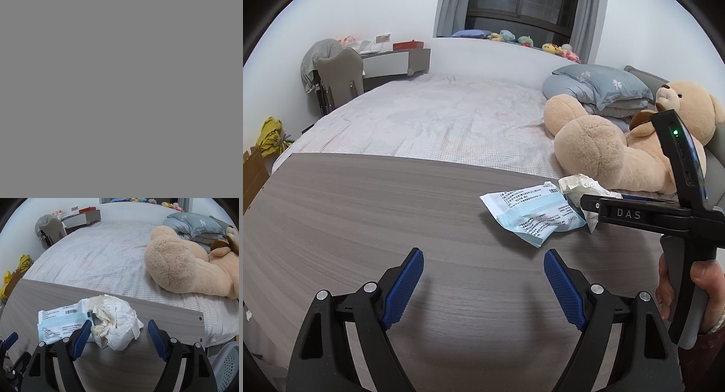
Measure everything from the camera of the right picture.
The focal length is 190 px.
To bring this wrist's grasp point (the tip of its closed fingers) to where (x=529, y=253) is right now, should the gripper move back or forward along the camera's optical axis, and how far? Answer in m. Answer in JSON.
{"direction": "forward", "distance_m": 0.043}

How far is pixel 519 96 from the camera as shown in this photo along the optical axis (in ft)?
3.451

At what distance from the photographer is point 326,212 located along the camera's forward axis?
16.5 cm

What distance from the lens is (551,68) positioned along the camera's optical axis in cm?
123.6

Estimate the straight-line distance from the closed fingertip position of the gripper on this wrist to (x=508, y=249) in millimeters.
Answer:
52

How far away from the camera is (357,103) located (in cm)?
69.5

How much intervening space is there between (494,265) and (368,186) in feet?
0.600

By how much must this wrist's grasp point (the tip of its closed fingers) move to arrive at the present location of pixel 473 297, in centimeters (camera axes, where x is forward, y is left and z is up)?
(0.7, 0.9, -4.4)

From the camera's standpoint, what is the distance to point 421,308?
12.4cm

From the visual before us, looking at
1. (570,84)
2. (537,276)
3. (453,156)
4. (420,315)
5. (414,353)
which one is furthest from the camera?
(570,84)

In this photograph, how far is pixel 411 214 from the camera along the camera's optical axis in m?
0.187

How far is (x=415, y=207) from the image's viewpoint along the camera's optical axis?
0.194 m

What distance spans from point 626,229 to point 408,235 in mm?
291

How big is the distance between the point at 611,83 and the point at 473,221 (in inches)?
43.84

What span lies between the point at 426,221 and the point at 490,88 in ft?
3.952

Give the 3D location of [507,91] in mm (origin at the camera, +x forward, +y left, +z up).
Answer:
(1081, -154, 738)

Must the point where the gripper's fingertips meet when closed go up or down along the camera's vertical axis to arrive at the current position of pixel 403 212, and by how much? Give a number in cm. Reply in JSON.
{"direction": "up", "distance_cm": 2.3}

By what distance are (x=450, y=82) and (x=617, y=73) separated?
3.735 ft

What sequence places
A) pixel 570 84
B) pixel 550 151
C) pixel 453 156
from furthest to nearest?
pixel 570 84 > pixel 550 151 > pixel 453 156

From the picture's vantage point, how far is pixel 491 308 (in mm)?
133

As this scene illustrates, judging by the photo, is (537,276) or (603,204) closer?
(603,204)

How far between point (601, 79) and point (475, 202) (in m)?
1.116

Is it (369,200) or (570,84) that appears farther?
(570,84)

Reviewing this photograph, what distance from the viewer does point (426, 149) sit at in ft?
1.465

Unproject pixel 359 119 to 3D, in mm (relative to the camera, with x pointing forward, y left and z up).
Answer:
(560, 502, 332)

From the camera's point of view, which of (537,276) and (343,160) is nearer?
(537,276)

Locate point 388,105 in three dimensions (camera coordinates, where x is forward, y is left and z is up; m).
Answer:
(0.678, 0.436, 0.442)
